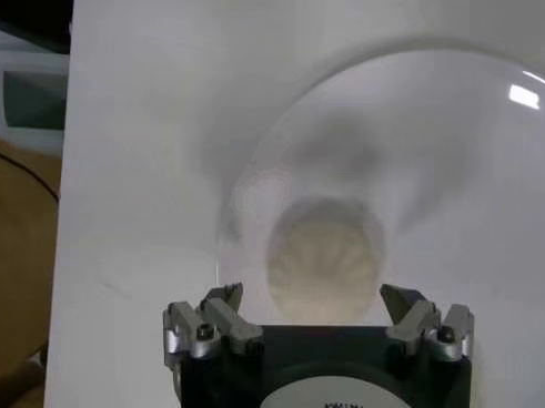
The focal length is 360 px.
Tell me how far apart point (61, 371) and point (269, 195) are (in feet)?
0.732

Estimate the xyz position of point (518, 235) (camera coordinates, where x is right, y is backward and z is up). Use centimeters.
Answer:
(19.0, -26.6, -2.4)

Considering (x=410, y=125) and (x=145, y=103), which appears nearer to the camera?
(x=410, y=125)

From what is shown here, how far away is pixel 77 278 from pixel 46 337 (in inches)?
40.33

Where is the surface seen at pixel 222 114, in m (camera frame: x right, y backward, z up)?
(-0.039, -0.293, 0.071)

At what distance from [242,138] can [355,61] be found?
10.8cm

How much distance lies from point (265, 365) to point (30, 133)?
95.6cm

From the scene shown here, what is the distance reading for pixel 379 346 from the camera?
0.152 metres

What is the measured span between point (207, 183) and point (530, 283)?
0.264 meters

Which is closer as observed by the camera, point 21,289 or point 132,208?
point 132,208

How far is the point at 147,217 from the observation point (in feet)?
0.978

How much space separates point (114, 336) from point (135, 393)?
49mm

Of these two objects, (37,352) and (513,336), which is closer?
(513,336)

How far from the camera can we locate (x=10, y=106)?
0.875m

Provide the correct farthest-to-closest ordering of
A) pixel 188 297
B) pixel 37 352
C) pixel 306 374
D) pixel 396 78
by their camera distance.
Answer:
pixel 37 352 > pixel 188 297 > pixel 396 78 > pixel 306 374

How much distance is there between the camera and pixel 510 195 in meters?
0.266

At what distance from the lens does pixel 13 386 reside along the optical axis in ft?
3.493

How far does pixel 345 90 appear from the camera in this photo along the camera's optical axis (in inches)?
10.21

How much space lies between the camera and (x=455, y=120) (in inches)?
10.35

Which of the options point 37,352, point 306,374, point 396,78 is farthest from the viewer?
point 37,352

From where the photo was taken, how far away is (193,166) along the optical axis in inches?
11.61

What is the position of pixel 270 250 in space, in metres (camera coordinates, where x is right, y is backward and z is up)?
(-0.001, -0.277, -0.035)

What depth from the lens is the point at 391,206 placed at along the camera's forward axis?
27.5cm
